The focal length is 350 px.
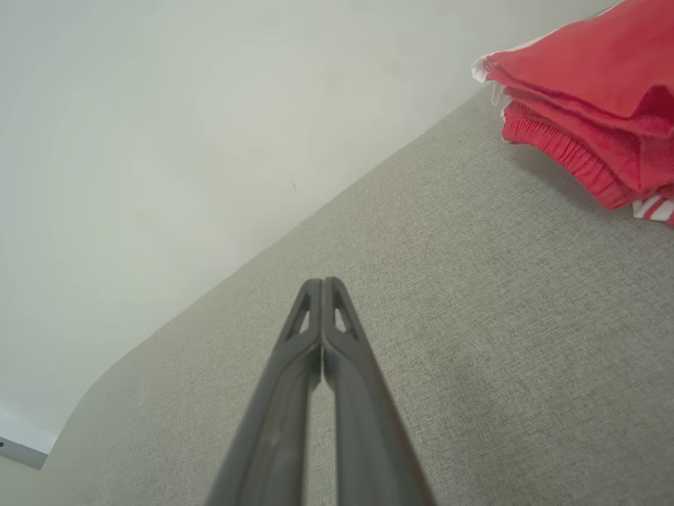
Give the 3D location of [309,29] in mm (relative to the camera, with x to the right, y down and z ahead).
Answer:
(-41, -330, 520)

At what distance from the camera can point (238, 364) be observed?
0.329 meters

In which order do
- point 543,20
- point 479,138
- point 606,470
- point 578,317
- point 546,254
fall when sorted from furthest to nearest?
point 543,20, point 479,138, point 546,254, point 578,317, point 606,470

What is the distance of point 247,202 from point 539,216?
0.516 meters

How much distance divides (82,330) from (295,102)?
28.05 inches

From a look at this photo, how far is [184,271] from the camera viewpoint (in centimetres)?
70.9

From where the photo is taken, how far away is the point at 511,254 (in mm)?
226

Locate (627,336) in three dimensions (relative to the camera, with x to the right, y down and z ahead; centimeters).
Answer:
(13.8, 3.9, 15.5)

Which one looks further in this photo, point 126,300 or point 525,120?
point 126,300

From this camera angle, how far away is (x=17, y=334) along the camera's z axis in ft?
2.524

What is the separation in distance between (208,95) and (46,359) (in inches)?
30.83

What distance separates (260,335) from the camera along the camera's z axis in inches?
13.31

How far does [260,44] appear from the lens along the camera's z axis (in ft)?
1.726

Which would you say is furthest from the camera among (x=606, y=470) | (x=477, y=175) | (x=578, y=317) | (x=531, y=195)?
(x=477, y=175)

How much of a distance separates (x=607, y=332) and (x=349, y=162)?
510 millimetres

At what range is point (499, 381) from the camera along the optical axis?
176 mm

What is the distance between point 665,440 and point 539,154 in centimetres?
22.0

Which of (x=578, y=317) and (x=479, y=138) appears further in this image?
(x=479, y=138)

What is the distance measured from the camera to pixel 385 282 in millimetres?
284

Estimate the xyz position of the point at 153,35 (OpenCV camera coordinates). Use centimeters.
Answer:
(-27.3, -32.2, 51.4)

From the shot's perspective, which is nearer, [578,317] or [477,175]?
[578,317]

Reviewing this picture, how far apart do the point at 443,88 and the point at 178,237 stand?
549 mm

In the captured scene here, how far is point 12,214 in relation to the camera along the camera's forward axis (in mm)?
632
